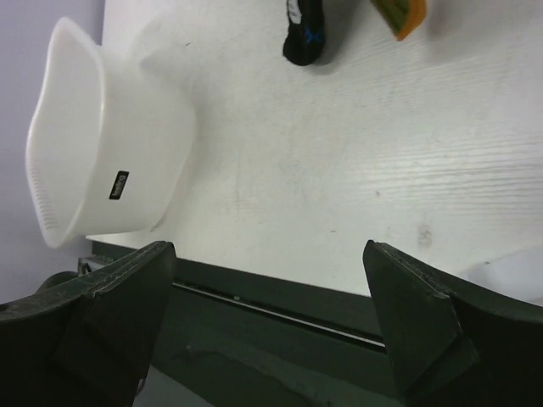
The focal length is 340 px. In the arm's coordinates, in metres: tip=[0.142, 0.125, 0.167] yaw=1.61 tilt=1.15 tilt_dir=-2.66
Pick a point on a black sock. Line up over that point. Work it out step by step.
Black sock: pixel (304, 42)
Spot straight below the gripper: (411, 240)
Error right in the image ≈ -0.082 m
Error up in the image ≈ 0.191 m
Image right, in the arm's axes = (cos(yaw), sin(yaw)) = (cos(1.61), sin(1.61)) = (-0.039, 0.999)
Image up, in the arm's axes = (-sin(yaw), cos(yaw)) = (-0.999, -0.039)
Move = error right × image right + error up × image up = -0.082 × (-0.039, 0.999) + 0.191 × (-0.999, -0.039) = (-0.188, -0.089) m
Goal = tip + move = (0.142, 0.125) + (-0.188, -0.089) = (-0.046, 0.036) m
Length of the move = √((-0.188)² + (-0.089)²) = 0.208 m
Lined up before moving (within 0.02 m)? 0.208 ≥ 0.02, so no
